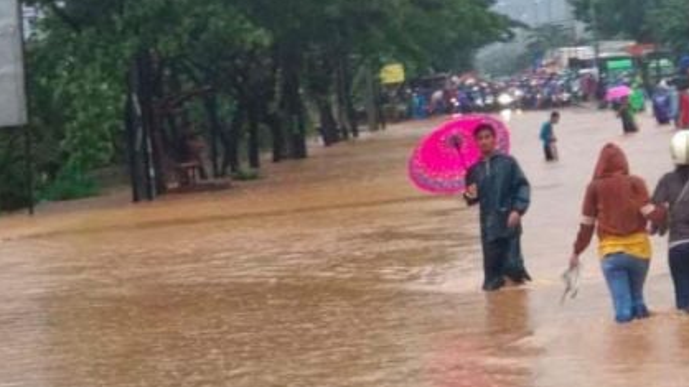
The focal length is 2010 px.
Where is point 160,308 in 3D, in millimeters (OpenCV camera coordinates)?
(-1777, 1116, 19520)

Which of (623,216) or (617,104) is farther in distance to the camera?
(617,104)

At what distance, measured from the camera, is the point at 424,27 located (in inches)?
2459

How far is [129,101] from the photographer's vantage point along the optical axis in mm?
41661

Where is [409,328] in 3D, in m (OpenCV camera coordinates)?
(0.52, 1.08, 16.11)

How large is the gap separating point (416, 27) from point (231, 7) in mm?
21003

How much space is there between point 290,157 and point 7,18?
972 inches

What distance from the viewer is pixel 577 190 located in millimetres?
32644

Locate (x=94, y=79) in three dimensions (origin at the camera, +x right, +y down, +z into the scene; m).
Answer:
(-4.96, -2.26, 40.18)

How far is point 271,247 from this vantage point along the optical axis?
2632 cm

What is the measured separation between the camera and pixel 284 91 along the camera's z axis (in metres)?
60.9

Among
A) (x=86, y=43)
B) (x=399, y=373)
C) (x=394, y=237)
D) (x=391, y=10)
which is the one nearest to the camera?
(x=399, y=373)

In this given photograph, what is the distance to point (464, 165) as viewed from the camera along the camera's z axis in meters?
25.4

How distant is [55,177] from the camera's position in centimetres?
4808

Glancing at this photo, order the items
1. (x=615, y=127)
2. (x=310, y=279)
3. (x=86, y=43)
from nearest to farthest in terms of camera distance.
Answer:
1. (x=310, y=279)
2. (x=86, y=43)
3. (x=615, y=127)

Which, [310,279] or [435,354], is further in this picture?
[310,279]

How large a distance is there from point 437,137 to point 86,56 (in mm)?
16773

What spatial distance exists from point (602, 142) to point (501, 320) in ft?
122

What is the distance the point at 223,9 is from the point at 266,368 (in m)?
26.7

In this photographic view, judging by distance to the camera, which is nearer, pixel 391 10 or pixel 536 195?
pixel 536 195

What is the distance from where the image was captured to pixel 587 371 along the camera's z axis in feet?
40.9

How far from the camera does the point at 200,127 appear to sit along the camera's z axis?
61386 mm

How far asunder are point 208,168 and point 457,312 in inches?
1580
